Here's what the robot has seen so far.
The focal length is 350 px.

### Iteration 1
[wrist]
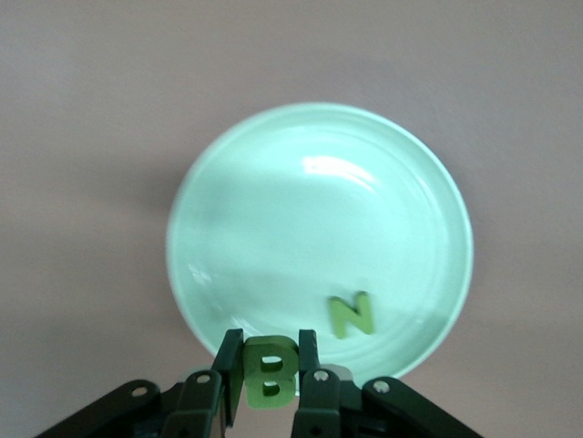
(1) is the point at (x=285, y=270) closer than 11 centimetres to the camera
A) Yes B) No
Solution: B
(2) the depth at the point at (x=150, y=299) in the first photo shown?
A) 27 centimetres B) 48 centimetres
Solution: A

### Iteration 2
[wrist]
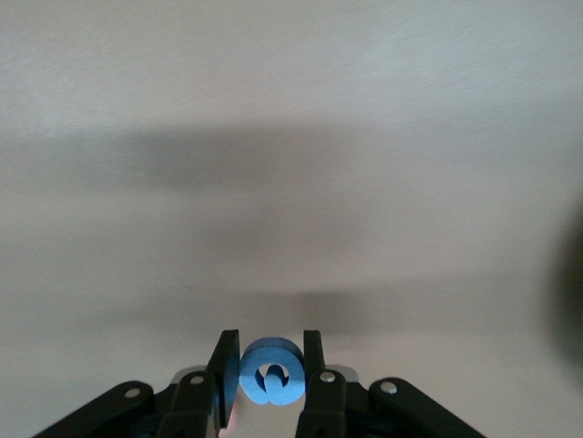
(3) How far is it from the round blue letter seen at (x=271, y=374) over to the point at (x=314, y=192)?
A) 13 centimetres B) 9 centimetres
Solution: B

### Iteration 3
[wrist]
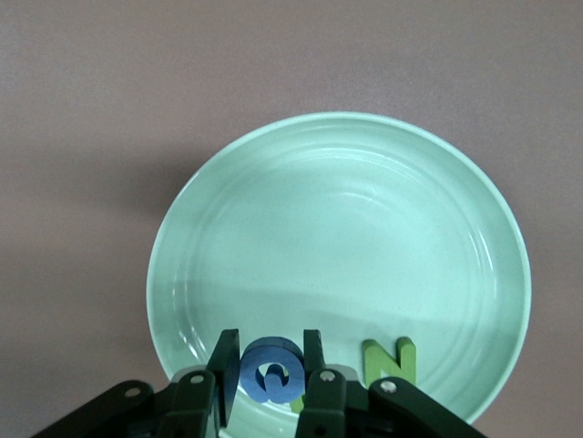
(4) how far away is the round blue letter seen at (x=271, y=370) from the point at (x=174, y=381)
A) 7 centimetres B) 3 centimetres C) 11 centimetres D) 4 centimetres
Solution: D
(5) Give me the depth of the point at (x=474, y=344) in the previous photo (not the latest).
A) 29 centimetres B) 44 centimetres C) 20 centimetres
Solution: C
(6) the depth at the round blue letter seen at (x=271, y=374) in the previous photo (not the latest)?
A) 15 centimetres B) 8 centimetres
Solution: A
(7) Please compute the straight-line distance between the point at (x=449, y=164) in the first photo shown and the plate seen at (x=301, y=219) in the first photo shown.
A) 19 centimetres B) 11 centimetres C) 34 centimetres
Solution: B
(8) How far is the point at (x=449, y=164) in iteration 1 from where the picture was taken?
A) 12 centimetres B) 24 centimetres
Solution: B
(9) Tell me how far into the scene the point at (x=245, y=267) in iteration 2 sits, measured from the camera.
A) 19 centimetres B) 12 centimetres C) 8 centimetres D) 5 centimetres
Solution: A
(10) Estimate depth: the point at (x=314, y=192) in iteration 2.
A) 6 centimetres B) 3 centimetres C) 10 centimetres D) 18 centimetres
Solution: D
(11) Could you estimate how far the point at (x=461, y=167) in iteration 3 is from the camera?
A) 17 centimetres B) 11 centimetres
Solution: A
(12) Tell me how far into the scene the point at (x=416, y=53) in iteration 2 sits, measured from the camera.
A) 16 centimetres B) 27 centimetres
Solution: A
